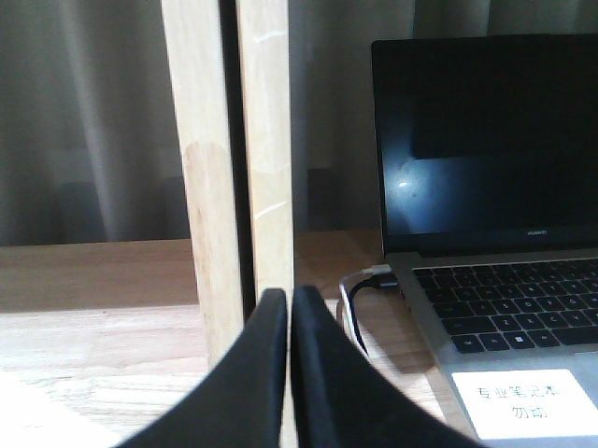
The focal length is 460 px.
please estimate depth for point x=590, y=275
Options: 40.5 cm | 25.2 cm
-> 40.5 cm
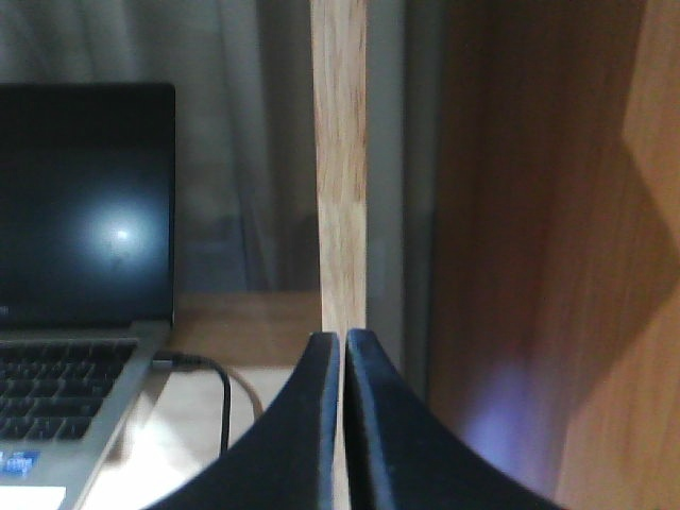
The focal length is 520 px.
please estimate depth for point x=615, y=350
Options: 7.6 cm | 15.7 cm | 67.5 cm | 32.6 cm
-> 32.6 cm
